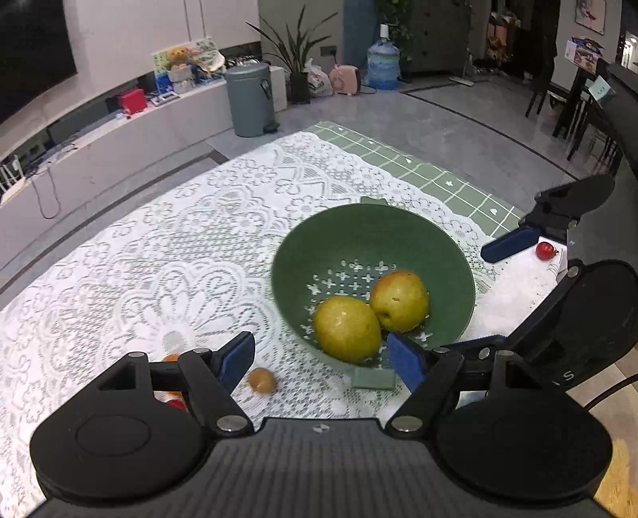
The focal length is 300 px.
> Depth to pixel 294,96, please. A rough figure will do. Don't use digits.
One hundred eighty-three centimetres.
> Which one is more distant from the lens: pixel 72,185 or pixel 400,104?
Pixel 400,104.
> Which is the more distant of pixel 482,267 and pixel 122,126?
Pixel 122,126.
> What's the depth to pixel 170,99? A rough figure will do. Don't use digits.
One hundred thirty-three centimetres.
